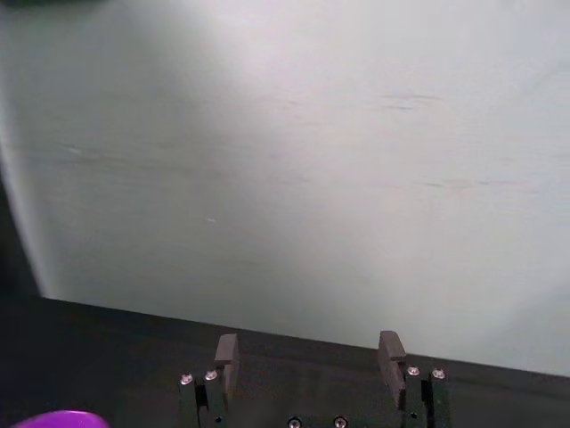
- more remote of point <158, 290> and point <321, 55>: point <158, 290>
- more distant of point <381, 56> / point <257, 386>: point <381, 56>
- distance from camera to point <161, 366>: 36.1 cm
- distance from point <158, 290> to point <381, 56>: 67.0 cm
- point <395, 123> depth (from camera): 59.2 cm
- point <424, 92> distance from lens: 56.9 cm
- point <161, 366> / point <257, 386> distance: 10.5 cm
